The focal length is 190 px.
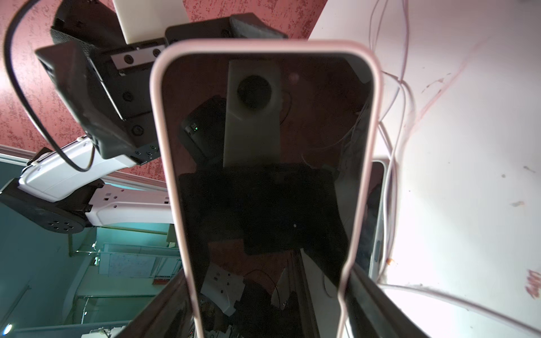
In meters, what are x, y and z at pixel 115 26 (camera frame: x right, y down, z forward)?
(-0.140, -0.120, 0.175)

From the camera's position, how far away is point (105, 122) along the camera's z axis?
8.6cm

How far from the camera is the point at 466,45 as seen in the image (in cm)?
18.8

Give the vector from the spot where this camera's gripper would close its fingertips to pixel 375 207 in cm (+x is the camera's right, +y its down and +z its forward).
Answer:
(12.4, -0.6, 12.2)

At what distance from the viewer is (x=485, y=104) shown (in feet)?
0.541

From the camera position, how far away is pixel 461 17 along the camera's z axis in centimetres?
19.8

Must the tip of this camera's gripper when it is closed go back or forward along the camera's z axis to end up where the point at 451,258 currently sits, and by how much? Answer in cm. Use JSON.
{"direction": "forward", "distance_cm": 6.6}

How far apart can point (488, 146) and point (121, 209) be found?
19.63 inches

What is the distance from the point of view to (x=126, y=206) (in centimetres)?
35.1

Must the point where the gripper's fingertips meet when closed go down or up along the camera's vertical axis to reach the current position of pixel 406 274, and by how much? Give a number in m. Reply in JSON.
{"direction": "down", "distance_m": 0.049}

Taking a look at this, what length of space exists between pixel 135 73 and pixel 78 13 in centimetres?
9.2

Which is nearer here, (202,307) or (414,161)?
(202,307)

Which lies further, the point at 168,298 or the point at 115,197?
the point at 115,197

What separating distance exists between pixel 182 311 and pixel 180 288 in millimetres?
12

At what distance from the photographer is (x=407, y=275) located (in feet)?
0.605

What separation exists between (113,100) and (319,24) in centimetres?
48.9

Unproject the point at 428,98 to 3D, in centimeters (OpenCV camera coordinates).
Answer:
(17.6, -6.8, 20.7)

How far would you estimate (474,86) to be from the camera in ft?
0.573

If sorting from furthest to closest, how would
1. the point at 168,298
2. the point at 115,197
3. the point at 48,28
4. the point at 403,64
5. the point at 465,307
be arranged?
1. the point at 48,28
2. the point at 115,197
3. the point at 403,64
4. the point at 465,307
5. the point at 168,298

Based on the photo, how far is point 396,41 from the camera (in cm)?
25.9

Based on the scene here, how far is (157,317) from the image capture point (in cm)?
6.3

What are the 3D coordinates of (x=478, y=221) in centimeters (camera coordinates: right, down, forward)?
(17.0, 4.2, 15.2)

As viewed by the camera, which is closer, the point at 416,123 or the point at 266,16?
the point at 416,123

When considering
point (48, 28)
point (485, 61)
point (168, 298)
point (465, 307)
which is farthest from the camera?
point (48, 28)

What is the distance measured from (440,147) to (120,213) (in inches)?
18.99

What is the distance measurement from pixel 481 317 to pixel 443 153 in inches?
4.88

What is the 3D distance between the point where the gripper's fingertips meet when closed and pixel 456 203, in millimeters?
181
